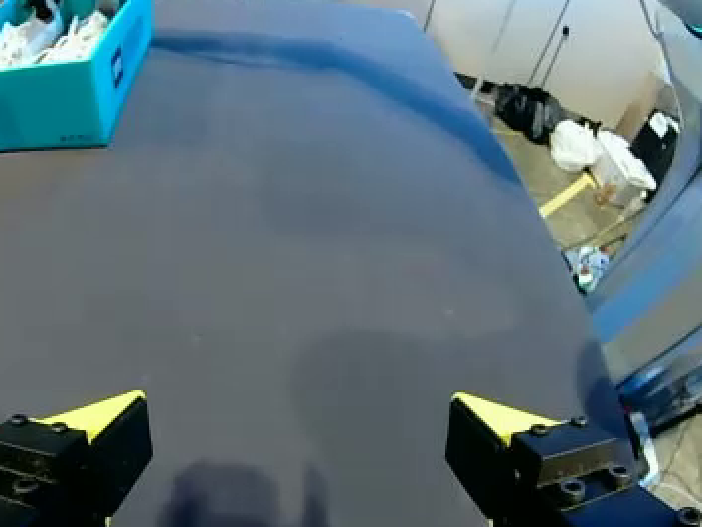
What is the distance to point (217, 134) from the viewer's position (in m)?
0.552

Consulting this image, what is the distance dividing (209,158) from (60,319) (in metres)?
0.285

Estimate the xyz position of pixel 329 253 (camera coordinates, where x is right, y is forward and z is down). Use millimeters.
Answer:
(-25, 474, -11)

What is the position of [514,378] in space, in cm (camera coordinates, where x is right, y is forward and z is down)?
(18.3, 43.3, 12.9)

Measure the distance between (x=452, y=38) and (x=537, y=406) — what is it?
2.310 m

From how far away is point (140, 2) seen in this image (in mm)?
554

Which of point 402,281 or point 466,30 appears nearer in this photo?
point 402,281

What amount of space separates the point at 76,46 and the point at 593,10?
2633mm

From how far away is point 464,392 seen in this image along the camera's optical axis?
1.348 ft

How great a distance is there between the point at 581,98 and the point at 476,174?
2.413 m

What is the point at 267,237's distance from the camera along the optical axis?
0.467 m

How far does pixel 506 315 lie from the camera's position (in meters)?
0.483

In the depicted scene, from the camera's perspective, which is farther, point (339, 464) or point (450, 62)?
point (450, 62)

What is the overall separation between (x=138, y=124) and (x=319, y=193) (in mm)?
290

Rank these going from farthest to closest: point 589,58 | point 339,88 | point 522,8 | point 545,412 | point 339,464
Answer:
point 589,58
point 522,8
point 339,88
point 545,412
point 339,464

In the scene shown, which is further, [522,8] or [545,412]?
[522,8]

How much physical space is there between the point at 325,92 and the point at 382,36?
343 mm

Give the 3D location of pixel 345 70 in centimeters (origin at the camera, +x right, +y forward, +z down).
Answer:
(-0.5, 74.2, -36.6)

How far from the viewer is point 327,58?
75.5cm

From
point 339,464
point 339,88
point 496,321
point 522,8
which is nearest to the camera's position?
point 339,464

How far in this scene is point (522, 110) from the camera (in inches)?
89.03

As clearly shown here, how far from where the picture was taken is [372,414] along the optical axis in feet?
1.235

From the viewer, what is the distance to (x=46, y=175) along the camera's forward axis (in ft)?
1.441
